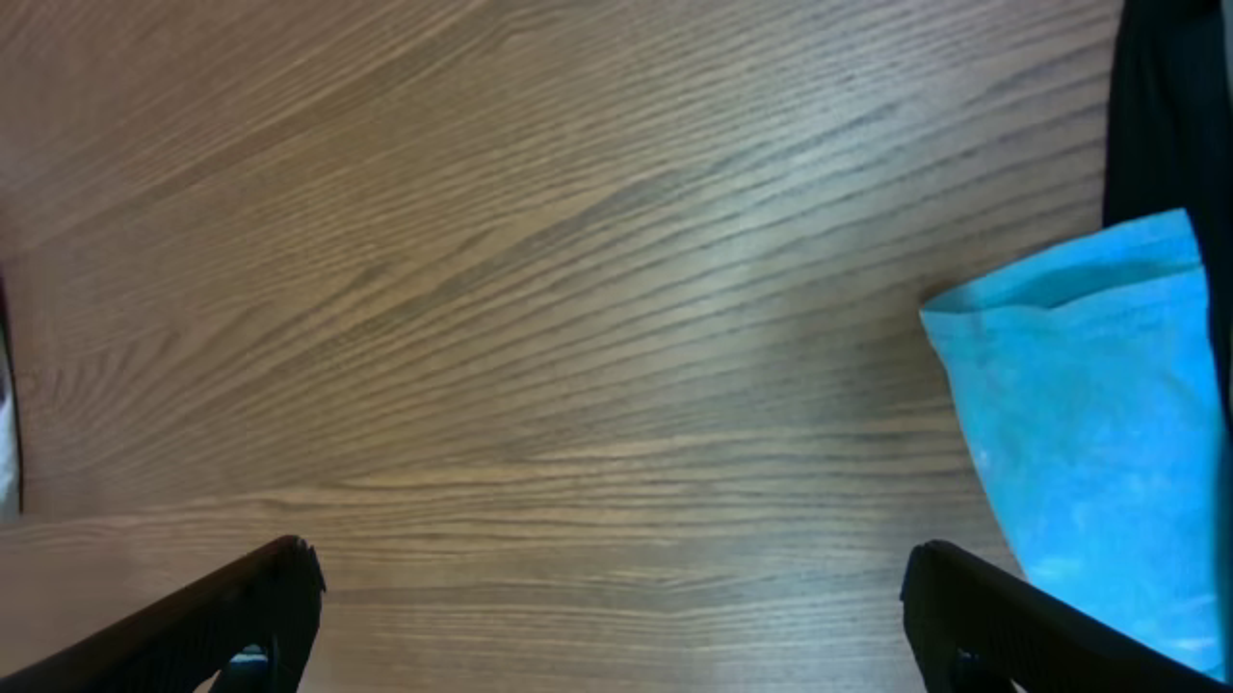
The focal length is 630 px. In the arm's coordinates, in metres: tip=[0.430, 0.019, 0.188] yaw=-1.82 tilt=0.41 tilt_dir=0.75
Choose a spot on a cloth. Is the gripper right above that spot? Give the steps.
Cloth: at (1068, 337)
Going straight down, the gripper lands at: (767, 337)
Gap right in the image ≈ 0.108 m
Gap up in the image ≈ 0.010 m
Image right, in the arm's axes = (cos(yaw), sin(yaw)) = (cos(-1.82), sin(-1.82)) = (-0.247, -0.969)
Image up, in the arm's axes = (-sin(yaw), cos(yaw)) = (0.969, -0.247)
Move = gap right × image right + gap up × image up = 0.108 × (-0.247, -0.969) + 0.010 × (0.969, -0.247) = (-0.017, -0.107) m
Goal = tip + move = (0.430, 0.019) + (-0.017, -0.107) = (0.413, -0.088) m
Length of the move = √((-0.017)² + (-0.107)²) = 0.108 m
Lined up (within 0.02 m)? 0.108 ≥ 0.02, so no
